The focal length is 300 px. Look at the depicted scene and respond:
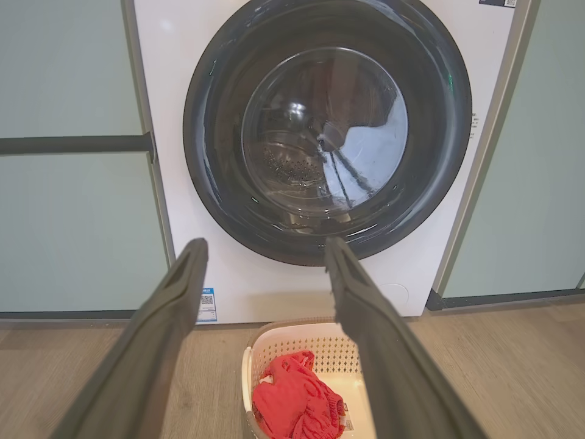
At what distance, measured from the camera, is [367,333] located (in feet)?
0.243

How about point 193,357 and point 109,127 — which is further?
point 193,357

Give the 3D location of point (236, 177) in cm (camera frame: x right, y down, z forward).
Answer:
(-10.6, -7.8, 55.7)

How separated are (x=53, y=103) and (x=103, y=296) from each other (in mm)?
435

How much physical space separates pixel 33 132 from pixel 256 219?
42.5cm

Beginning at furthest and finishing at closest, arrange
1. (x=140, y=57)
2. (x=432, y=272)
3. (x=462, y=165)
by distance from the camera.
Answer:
(x=432, y=272)
(x=462, y=165)
(x=140, y=57)

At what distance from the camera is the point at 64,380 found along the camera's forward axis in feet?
2.104

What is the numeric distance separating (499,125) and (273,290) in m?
0.573

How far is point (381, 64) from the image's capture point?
490 millimetres

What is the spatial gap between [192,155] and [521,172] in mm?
653

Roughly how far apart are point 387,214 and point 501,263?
37.7cm

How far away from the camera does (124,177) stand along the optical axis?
0.545 metres

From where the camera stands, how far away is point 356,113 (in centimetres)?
53.8

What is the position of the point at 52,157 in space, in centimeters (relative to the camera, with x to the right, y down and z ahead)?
(-43.8, -11.4, 51.3)

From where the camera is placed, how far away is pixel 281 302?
736 mm

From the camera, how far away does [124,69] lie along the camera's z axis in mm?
455

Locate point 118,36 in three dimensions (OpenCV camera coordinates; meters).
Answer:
(-0.267, -0.281, 0.432)

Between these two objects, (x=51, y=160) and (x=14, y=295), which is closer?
(x=51, y=160)

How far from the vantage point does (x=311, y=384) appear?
1.754ft

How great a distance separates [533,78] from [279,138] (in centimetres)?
46.6

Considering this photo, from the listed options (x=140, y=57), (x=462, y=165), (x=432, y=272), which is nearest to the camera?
(x=140, y=57)

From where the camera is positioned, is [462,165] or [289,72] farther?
[462,165]

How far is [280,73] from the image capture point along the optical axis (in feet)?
1.601
